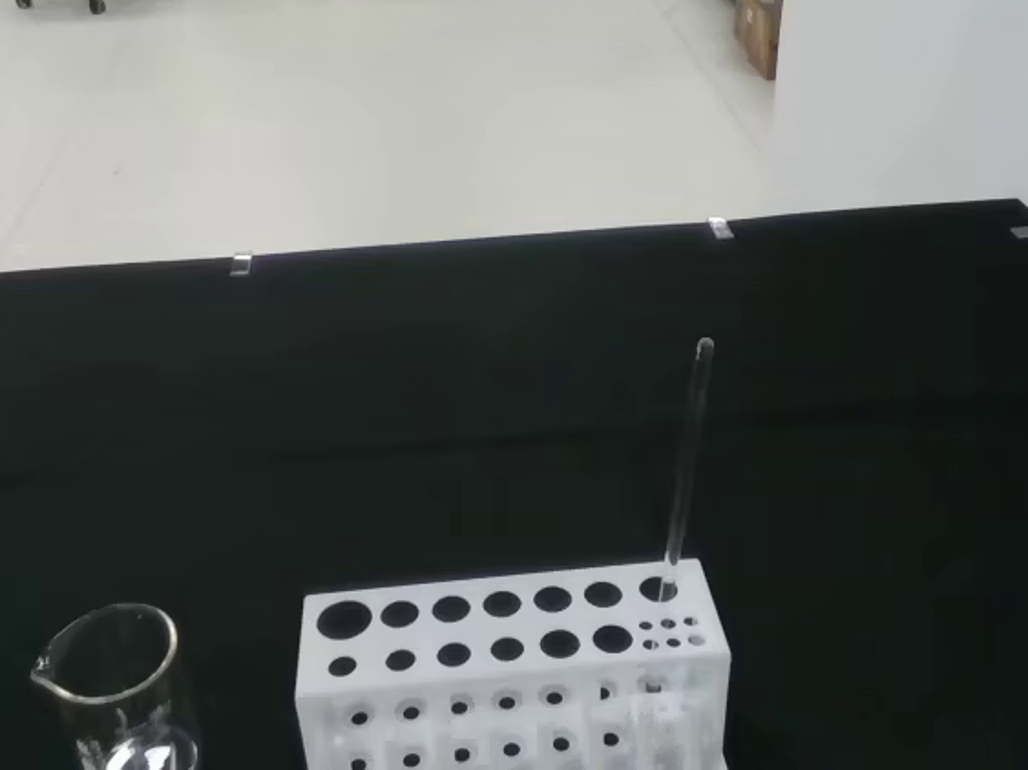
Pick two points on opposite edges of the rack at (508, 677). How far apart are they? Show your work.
True span ≈ 22.8 cm
Edges: (298, 665), (727, 665)
Apparent span = 727 - 298 = 429 px
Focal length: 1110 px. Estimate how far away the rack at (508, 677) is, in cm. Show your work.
Depth = focal length × true span / apparent span = 1110 × 22.8 / 429 = 59.0 cm
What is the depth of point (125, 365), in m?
0.990
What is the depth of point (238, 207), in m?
2.906
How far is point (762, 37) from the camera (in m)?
3.404
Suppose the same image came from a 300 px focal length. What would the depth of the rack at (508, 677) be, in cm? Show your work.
Depth = focal length × true span / apparent span = 300 × 22.8 / 429 = 15.9 cm
